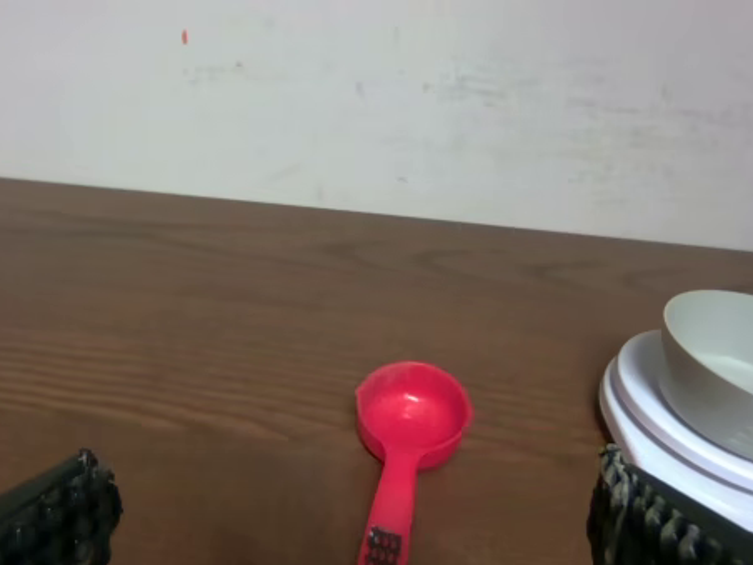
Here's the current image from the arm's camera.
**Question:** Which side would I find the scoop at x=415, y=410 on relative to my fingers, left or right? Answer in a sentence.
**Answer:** To bring the tool in line with the scoop at x=415, y=410, nudge it right.

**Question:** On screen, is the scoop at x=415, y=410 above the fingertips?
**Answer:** Yes.

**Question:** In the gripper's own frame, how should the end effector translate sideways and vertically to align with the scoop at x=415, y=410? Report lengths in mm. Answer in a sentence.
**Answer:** To center the scoop at x=415, y=410 on the tool axis, the gripper moves 34 mm right and 129 mm down.

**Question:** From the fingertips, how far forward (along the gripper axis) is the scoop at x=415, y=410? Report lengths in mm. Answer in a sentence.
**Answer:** The approach depth from the fingertips to the scoop at x=415, y=410 is about 192 mm.

